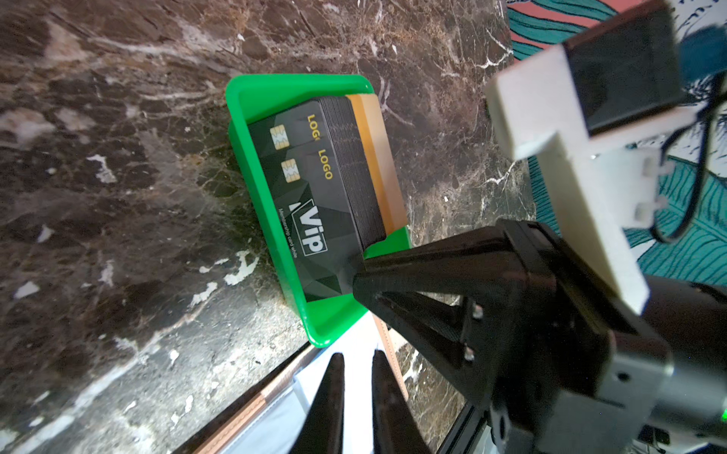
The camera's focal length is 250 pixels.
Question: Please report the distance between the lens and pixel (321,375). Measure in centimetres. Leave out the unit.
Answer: 17.0

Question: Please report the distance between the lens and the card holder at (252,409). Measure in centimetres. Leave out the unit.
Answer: 14.4

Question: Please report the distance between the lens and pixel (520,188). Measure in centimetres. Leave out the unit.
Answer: 46.7

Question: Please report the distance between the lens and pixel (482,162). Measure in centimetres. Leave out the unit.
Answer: 36.5

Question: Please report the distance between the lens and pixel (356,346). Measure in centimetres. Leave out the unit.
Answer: 19.1

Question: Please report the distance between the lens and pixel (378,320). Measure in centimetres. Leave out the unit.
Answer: 20.9

